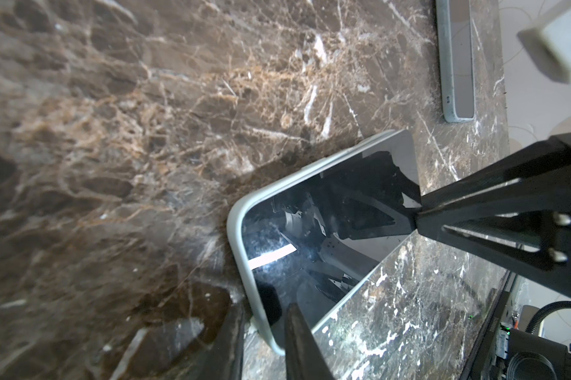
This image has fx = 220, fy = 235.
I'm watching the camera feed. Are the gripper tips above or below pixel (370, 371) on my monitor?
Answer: In the image, the gripper tips are above pixel (370, 371).
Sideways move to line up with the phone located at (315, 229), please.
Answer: Maybe 2.7 cm to the right.
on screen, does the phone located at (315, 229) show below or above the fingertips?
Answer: The phone located at (315, 229) appears above the fingertips in the picture.
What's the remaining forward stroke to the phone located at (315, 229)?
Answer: Looks like 2.7 cm.
